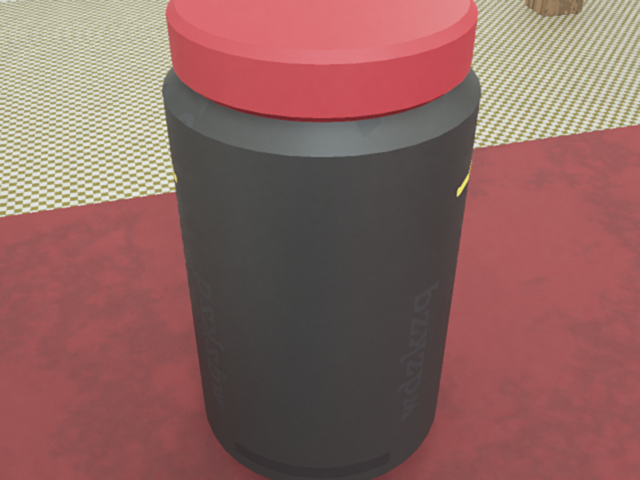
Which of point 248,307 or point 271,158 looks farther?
point 248,307

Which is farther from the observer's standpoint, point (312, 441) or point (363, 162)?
point (312, 441)

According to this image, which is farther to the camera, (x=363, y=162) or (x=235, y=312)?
(x=235, y=312)

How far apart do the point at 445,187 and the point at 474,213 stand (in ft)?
0.571

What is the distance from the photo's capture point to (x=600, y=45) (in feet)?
9.359

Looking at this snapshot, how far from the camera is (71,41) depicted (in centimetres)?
287.9

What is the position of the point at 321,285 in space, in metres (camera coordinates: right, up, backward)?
(0.000, -0.010, -0.163)

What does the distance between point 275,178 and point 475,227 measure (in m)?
0.191

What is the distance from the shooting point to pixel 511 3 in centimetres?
325.5

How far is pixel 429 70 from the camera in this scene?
5.67 inches

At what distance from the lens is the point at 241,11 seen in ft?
0.502

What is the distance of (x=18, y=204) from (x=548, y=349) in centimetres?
189.8

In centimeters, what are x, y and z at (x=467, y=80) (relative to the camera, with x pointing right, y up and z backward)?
(3.3, 3.6, -16.5)

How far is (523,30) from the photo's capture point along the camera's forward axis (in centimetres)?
298.4

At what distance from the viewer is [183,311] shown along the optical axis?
277mm

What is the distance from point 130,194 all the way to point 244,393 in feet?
6.097

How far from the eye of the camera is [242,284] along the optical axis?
0.169m
